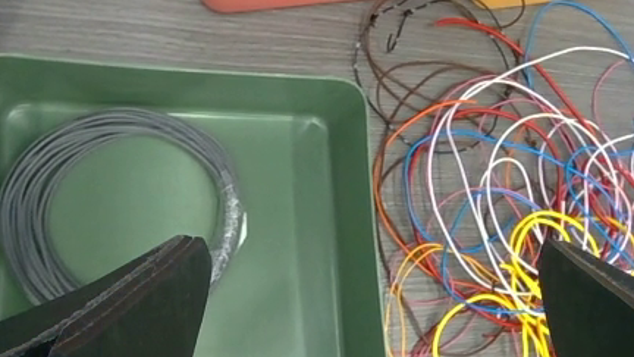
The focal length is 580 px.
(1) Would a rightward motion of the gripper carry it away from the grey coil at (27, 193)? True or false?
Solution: True
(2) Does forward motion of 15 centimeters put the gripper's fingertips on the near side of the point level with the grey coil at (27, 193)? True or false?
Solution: False
